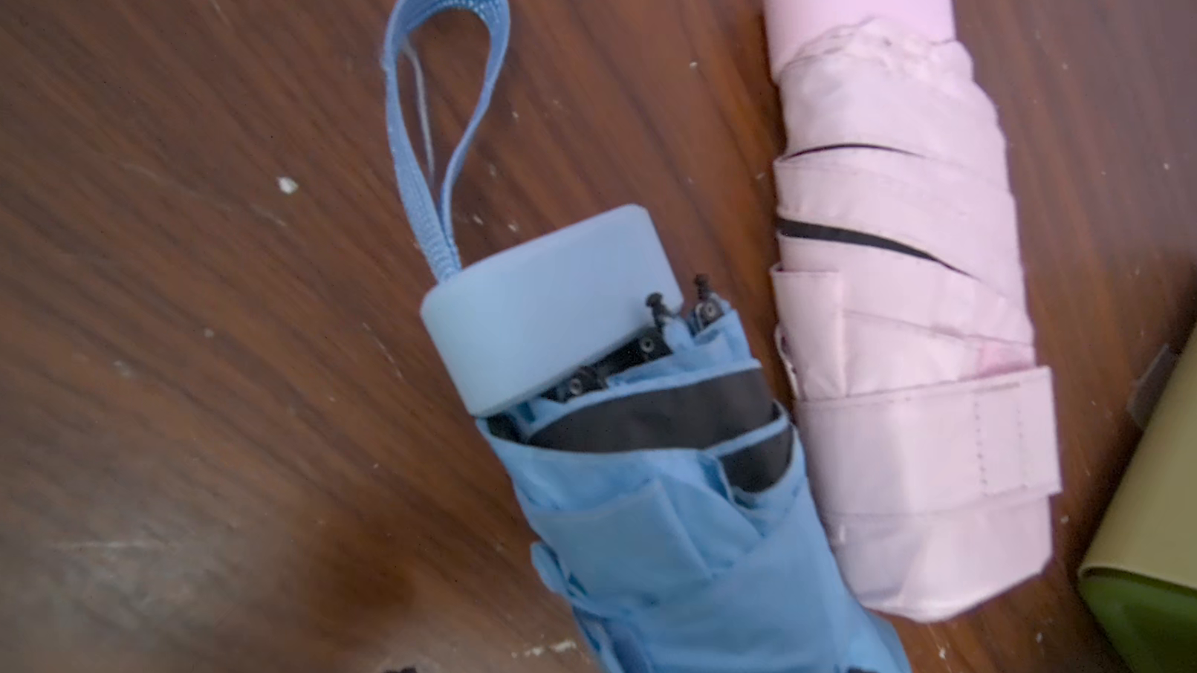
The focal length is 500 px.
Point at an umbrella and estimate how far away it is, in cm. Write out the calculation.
Location: (923, 390)
Endpoints: (774, 286), (1017, 238)
Apparent size = √((1017 − 774)² + (286 − 238)²) = 248 px
True size ≈ 6.7 cm
Depth = focal length × true size ÷ apparent size = 500 × 6.7 ÷ 248 = 13.5 cm
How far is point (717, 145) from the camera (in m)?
0.14
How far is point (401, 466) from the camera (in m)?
0.11
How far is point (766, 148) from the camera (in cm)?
14.6
